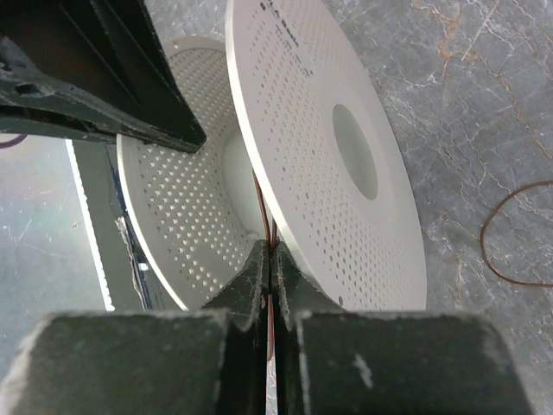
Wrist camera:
**If you measured straight from the point at column 85, row 151 to the point at column 98, row 150 with a ruler, what would you get? Report lengths in centimetres. Just the number.**
2.2

**Determine whether the point at column 486, row 174 is positioned at a distance of less than 60 cm from the camera. Yes or no?**
Yes.

**Please tell me the depth of the point at column 97, row 85 as seen from the camera. Report lengths in centimetres. Just the number.**
11.4

**91 cm: is the point at column 14, row 298 farther than that from the camera? Yes or no?**
No.

**How much distance separates the camera from the point at column 54, row 68? Report lengths in centimetres. Just the number.**
9.9

**Is distance camera to the point at column 98, row 150 smaller than 80 cm? Yes or no?**
Yes.

**camera to the point at column 33, row 133 distance pls
Report lengths in centimetres. Just the number.**
13.0

**Report the depth value at the point at column 85, row 151. Report lengths in centimetres. Just the number.**
41.8

